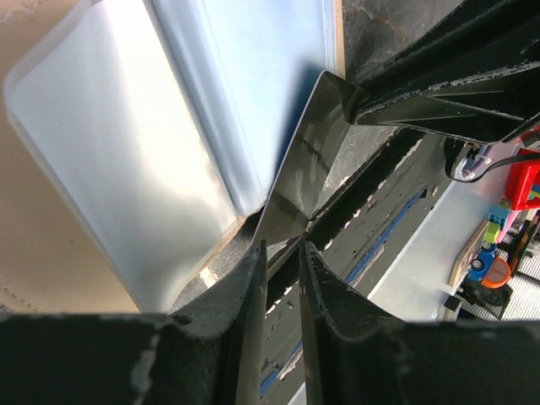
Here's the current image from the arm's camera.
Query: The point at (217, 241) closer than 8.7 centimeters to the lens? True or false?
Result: False
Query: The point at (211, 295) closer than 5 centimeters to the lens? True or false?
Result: False
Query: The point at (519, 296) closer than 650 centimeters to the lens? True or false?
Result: True
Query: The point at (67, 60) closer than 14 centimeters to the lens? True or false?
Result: True
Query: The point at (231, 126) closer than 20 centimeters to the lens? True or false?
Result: True
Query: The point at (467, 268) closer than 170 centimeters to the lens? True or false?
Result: True
